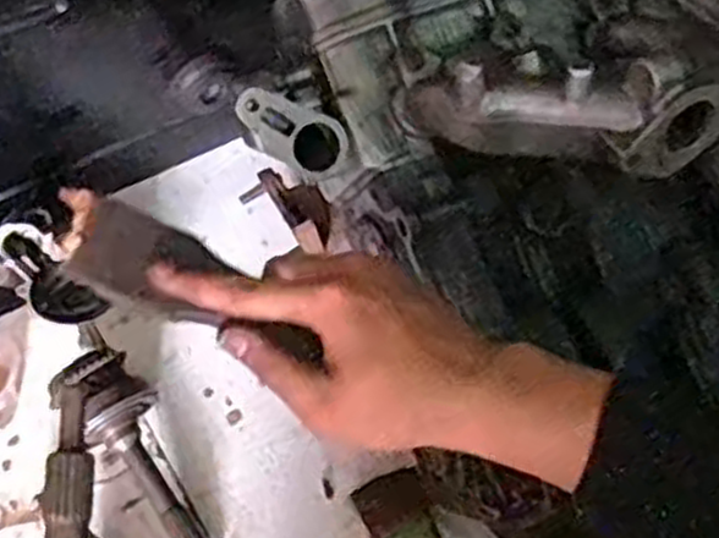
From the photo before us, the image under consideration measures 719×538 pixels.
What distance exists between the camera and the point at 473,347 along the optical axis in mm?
443

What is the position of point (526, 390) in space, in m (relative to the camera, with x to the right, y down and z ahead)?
(0.074, 0.054, 0.432)

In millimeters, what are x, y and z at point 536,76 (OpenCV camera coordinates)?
(104, -113, 564)

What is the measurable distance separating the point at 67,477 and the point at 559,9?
0.448m

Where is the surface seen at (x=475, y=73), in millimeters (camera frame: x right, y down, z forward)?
(66, -112, 550)

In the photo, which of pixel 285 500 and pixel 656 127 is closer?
pixel 656 127

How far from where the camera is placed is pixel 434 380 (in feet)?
1.420

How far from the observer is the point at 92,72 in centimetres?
81.6

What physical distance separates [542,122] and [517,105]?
0.018 meters

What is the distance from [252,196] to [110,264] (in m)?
0.429

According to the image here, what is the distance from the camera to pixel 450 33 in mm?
620

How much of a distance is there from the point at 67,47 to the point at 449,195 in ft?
1.285

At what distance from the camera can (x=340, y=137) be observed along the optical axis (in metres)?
0.614

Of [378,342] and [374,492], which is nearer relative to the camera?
[378,342]

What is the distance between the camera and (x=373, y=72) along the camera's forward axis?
615mm

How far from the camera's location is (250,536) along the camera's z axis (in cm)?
74.4

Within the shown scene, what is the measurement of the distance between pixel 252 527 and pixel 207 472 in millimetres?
57

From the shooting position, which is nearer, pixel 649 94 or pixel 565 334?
pixel 649 94

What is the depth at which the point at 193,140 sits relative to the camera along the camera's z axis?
2.780 feet

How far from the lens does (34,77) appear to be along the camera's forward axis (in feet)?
2.659

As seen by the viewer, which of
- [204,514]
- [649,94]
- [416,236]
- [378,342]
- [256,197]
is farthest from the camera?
[256,197]

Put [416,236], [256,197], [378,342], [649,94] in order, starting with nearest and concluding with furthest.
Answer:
1. [378,342]
2. [649,94]
3. [416,236]
4. [256,197]

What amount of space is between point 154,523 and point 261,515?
0.082 metres
